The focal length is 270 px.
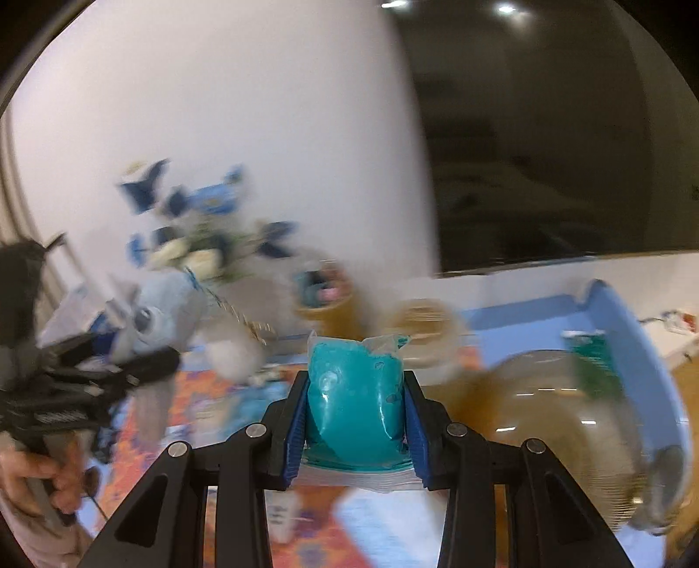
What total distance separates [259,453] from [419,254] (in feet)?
1.319

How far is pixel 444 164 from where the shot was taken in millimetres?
239

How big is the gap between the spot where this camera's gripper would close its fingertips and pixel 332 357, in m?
0.029

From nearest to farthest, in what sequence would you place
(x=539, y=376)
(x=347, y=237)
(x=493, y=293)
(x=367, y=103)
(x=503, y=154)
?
(x=503, y=154) < (x=367, y=103) < (x=539, y=376) < (x=347, y=237) < (x=493, y=293)

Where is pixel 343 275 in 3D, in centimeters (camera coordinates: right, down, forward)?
(-1.4, -5.5, 41.6)

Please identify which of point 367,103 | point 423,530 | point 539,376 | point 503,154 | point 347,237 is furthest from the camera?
point 347,237

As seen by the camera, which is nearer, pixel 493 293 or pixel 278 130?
pixel 278 130

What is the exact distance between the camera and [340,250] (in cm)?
42.6

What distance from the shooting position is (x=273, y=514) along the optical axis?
10.00 inches

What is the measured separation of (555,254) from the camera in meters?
0.283

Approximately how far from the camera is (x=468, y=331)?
447 mm

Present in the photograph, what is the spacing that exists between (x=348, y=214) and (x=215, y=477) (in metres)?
0.379

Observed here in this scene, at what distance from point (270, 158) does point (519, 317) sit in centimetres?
50.0

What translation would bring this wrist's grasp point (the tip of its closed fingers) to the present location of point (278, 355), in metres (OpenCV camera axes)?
(-0.144, 0.050, 0.379)

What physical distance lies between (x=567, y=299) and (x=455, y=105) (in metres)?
0.459

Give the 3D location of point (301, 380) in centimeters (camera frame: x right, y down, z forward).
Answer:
(-2.1, 2.9, 10.7)

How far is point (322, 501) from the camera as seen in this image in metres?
0.286

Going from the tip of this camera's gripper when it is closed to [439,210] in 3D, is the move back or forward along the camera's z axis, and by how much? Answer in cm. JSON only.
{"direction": "forward", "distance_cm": 14.3}

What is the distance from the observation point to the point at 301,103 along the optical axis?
27.6 centimetres

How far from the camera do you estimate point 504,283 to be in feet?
1.470

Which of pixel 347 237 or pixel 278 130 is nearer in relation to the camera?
pixel 278 130

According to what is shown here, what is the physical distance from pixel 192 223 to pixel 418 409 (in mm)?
431

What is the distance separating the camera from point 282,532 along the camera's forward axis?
0.790ft

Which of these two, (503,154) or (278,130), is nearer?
(503,154)

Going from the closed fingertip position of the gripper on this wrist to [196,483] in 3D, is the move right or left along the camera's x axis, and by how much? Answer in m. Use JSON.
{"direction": "left", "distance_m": 0.049}

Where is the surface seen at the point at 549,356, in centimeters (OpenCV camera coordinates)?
(27.8, 6.4, 30.6)

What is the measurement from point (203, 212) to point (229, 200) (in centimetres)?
3.9
